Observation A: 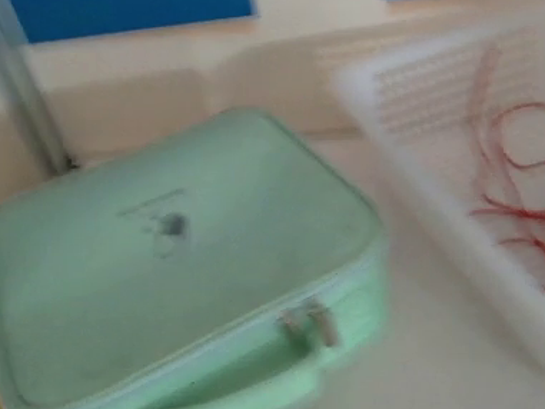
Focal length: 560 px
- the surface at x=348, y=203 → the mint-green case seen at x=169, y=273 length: 0.125 m
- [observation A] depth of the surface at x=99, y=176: 0.442 m
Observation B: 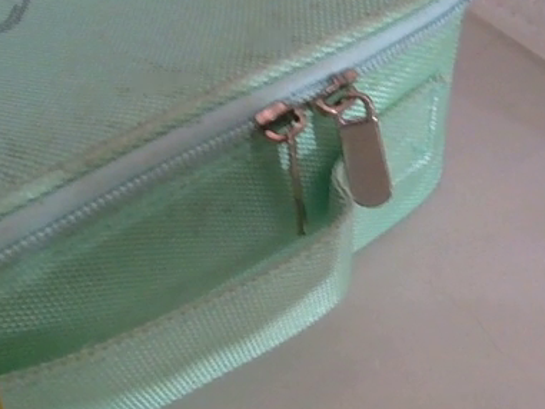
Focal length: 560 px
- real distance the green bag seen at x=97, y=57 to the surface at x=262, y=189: 0.052 m
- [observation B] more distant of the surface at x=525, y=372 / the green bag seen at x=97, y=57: the surface at x=525, y=372
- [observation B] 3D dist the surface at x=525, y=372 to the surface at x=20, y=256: 0.138 m
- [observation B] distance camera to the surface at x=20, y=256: 0.105 m
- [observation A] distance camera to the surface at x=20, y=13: 0.569 m
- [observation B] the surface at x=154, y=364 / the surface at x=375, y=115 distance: 0.077 m
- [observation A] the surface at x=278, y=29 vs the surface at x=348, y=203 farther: the surface at x=278, y=29
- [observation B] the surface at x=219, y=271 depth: 0.130 m
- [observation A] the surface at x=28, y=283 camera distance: 0.364 m
